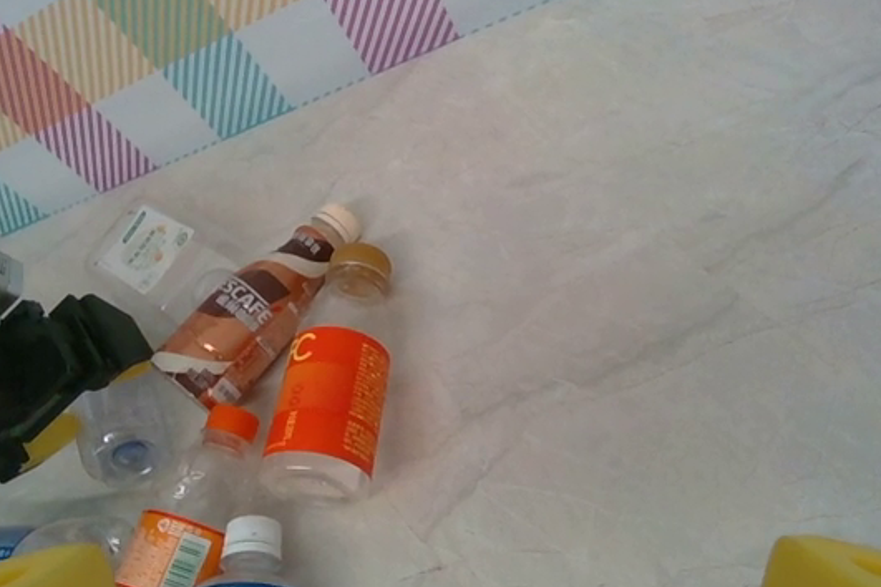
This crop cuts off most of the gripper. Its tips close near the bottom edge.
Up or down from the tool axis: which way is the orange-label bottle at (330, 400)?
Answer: Down
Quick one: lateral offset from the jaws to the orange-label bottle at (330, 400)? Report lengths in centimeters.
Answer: Left by 5.1 centimeters
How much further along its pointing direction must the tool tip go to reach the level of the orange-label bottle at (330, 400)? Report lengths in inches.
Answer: About 8.5 inches
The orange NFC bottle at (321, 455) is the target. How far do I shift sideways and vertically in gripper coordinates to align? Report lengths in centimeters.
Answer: Left by 5.3 centimeters, then down by 12.4 centimeters
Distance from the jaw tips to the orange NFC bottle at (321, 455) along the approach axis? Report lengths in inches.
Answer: About 7.5 inches
